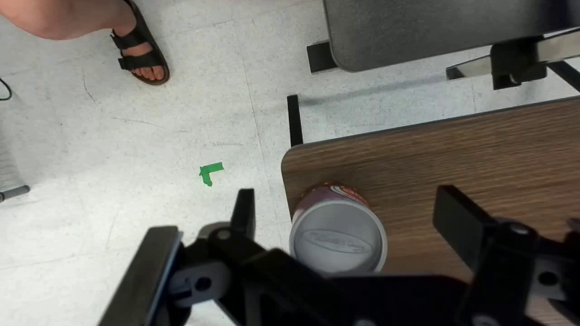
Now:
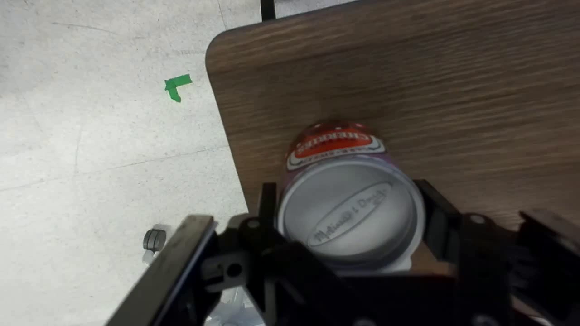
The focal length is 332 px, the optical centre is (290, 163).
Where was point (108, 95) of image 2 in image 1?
[148, 178]
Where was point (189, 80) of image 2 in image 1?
[221, 167]
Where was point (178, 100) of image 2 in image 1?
[210, 184]
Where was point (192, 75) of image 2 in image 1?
[224, 163]
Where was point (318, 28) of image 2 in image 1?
[354, 148]
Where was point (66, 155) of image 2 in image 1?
[101, 232]
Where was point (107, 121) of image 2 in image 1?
[144, 201]
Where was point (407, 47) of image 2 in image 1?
[411, 160]
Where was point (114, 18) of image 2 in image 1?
[164, 115]
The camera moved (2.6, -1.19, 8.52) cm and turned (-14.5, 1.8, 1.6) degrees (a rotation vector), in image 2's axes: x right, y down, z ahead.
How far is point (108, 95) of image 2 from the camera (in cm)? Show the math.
Match in image 1: (148, 178)
Lens distortion: small
Corrected for the turn = (148, 178) rotated by (14.5, -1.8, -1.6) degrees = (132, 97)
Disparity in x = 132 - 108 = 24 px
Pixels from centre = 132 - 290 = -158 px
Depth = (focal length * move right - pixels from centre * move ahead) / disparity = (332 * 2.6 - (-158) * 8.52) / 24 = (863.2 - (-1346.16)) / 24 = 2209.36 / 24 = 92.1 cm
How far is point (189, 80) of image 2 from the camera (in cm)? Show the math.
Match in image 1: (221, 167)
Lens distortion: small
Corrected for the turn = (221, 167) rotated by (14.5, -1.8, -1.6) degrees = (207, 83)
Disparity in x = 207 - 189 = 18 px
Pixels from centre = 207 - 290 = -83 px
Depth = (focal length * move right - pixels from centre * move ahead) / disparity = (332 * 2.6 - (-83) * 8.52) / 18 = (863.2 - (-707.16)) / 18 = 1570.36 / 18 = 87.2 cm
